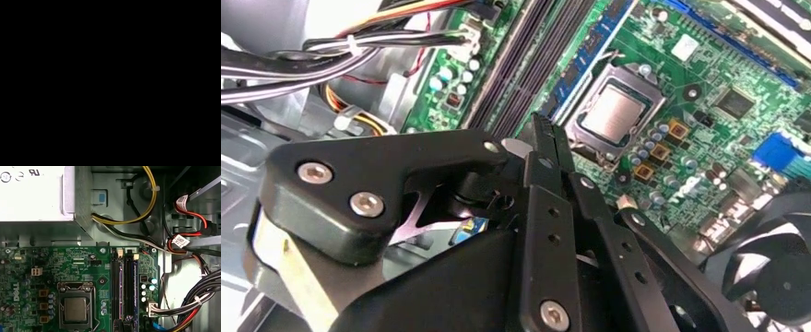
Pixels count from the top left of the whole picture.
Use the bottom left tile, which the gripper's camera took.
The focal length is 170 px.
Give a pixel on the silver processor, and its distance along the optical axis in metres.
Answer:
[76, 309], 0.237 metres

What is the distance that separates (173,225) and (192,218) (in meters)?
0.030

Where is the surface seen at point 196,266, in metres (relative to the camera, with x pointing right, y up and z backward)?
(0.132, -0.027, -0.265)

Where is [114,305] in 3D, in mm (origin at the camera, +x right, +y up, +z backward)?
(6, -79, -240)

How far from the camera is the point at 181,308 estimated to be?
19.8 centimetres

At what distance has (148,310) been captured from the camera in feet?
0.741

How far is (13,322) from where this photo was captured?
24.1 centimetres

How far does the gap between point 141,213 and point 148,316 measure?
148 mm

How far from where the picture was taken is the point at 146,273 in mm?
247

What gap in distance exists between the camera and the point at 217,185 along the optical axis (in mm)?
149

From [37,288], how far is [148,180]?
22.5cm

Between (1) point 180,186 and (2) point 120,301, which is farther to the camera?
(2) point 120,301

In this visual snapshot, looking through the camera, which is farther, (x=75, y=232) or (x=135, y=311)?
(x=135, y=311)

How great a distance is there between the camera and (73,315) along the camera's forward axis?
0.777ft

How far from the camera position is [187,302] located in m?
0.205

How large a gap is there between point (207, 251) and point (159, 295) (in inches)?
4.04

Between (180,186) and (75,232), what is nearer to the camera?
(75,232)

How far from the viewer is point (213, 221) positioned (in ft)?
0.847
